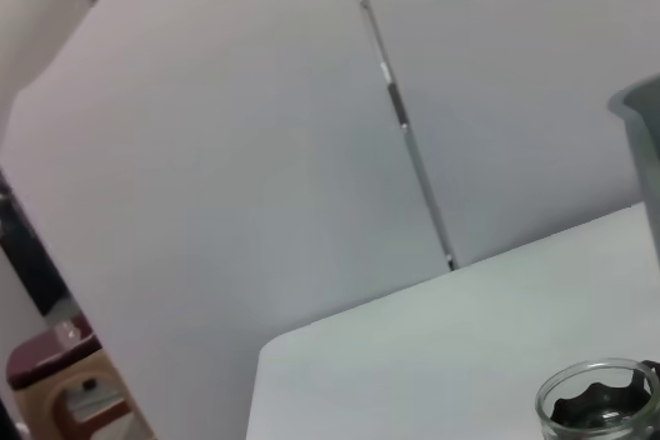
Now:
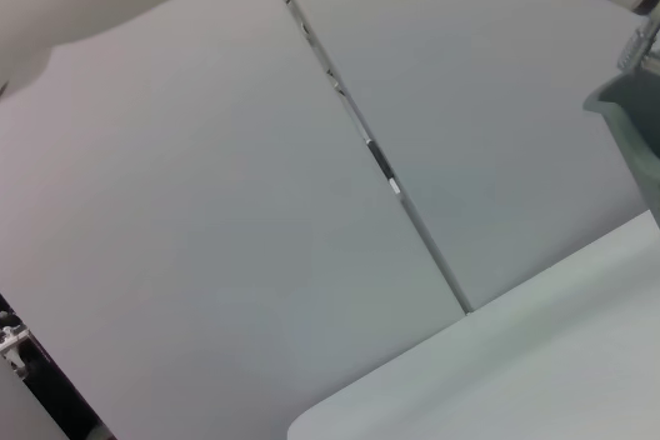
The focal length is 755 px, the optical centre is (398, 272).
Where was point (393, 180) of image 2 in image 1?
[405, 125]
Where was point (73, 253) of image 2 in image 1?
[77, 142]
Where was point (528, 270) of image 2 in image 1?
[517, 240]
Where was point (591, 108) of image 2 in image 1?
[615, 110]
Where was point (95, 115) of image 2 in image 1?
[120, 9]
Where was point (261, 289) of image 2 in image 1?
[257, 212]
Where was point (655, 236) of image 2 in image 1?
[645, 232]
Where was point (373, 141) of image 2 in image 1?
[393, 83]
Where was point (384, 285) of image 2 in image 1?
[376, 230]
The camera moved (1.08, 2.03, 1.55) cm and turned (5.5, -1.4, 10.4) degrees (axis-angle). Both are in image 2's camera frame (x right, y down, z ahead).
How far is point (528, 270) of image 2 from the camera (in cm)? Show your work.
Same point in image 1: (517, 240)
Lens distortion: small
With the camera's turn undone = (517, 240) rotated by (-5.5, 1.4, -10.4) degrees = (535, 289)
Parallax in y = 289 − 270 = 19 px
Pixels from centre = 289 − 272 = 17 px
Depth = (focal length × move down − pixels from centre × move ahead) / parallax = (755 × 2.03 − 17 × 1.55) / 19 = (1532.65 − 26.35) / 19 = 1506.3 / 19 = 79.3 cm
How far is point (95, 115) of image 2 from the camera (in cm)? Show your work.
Same point in image 1: (120, 9)
Lens distortion: small
With the camera's turn undone = (120, 9) rotated by (-5.5, 1.4, -10.4) degrees = (112, 140)
Parallax in y = 140 − 115 = 25 px
Pixels from centre = 140 − 272 = -132 px
Depth = (focal length × move down − pixels from centre × move ahead) / parallax = (755 × 2.03 − (-132) × 1.55) / 25 = (1532.65 − (-204.6)) / 25 = 1737.25 / 25 = 69.5 cm
